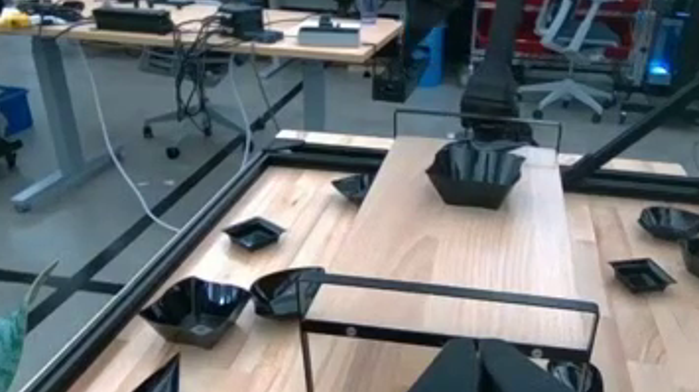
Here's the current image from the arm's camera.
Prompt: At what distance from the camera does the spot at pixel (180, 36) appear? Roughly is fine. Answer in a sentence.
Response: The distance from the camera to the spot at pixel (180, 36) is 93 in.

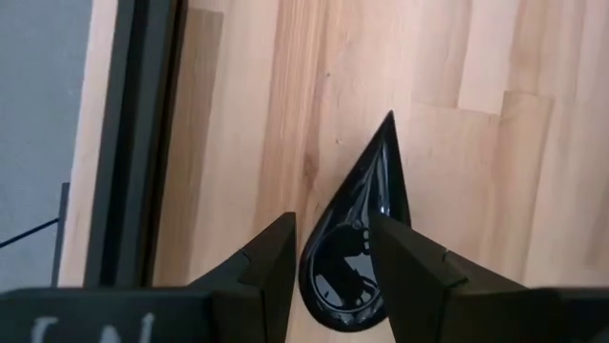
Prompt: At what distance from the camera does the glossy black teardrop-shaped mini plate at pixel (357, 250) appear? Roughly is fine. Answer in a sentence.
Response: The distance from the camera to the glossy black teardrop-shaped mini plate at pixel (357, 250) is 5 in.

